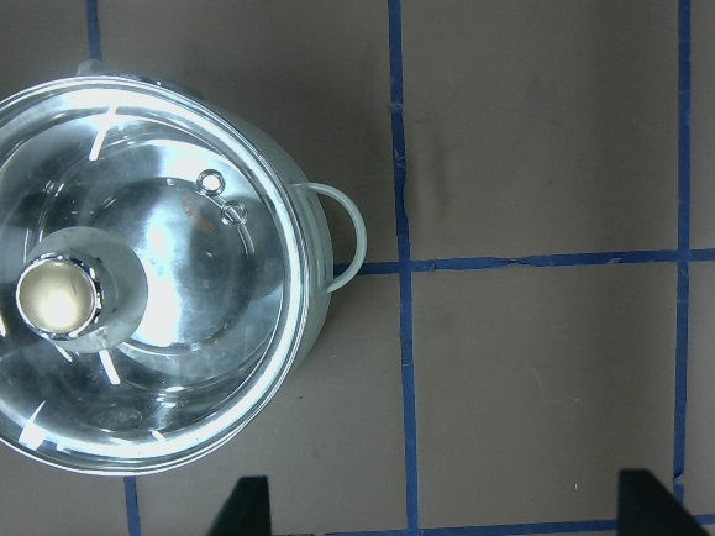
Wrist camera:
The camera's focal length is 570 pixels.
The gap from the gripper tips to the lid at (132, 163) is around 0.344 meters.
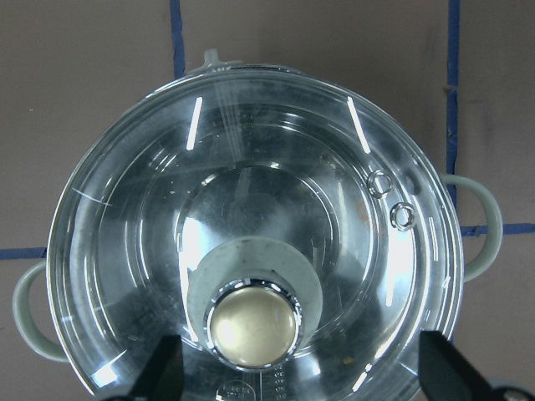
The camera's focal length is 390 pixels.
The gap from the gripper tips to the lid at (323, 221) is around 0.105 meters.
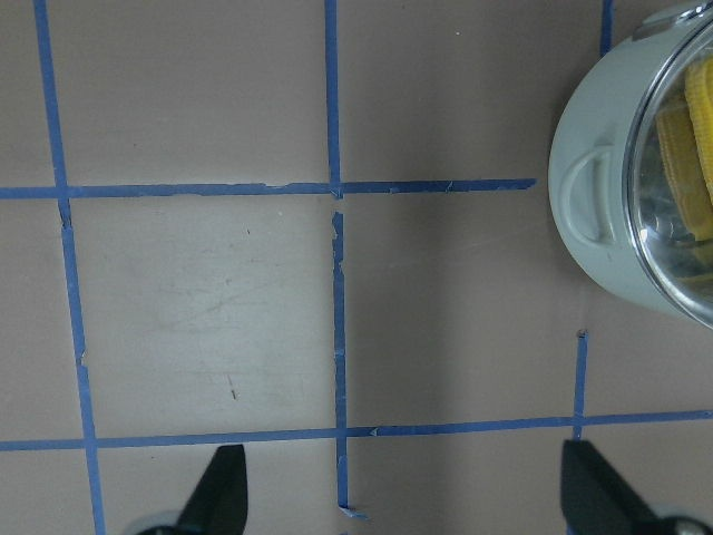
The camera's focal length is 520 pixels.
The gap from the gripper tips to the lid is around 0.416 meters.
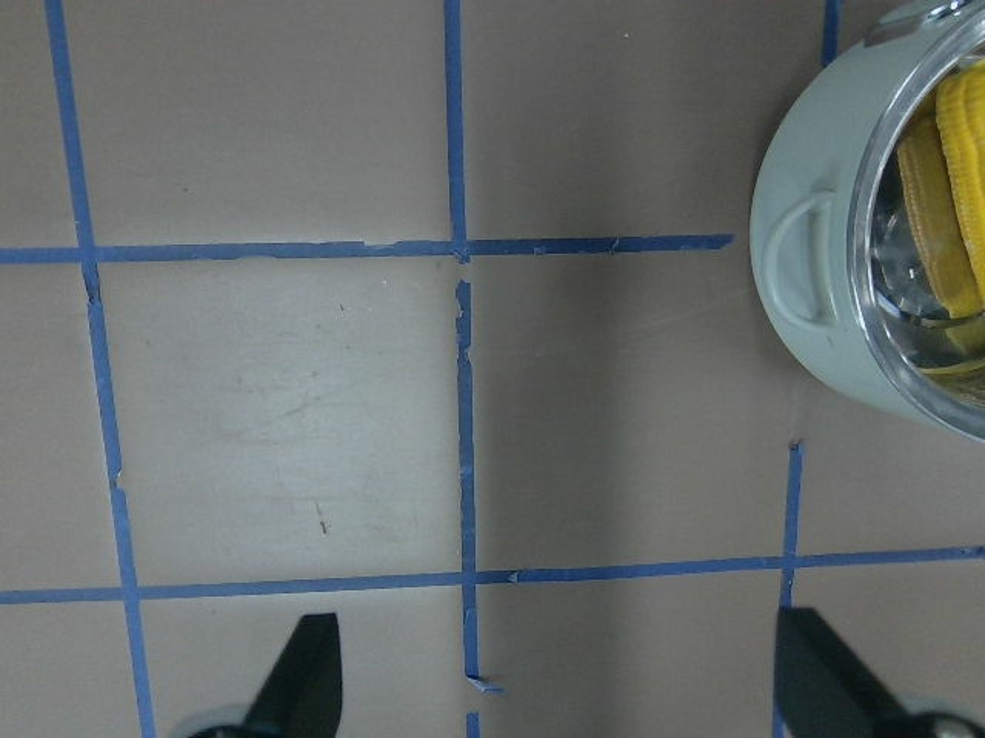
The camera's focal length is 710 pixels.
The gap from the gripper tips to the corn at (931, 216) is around 0.418 meters.
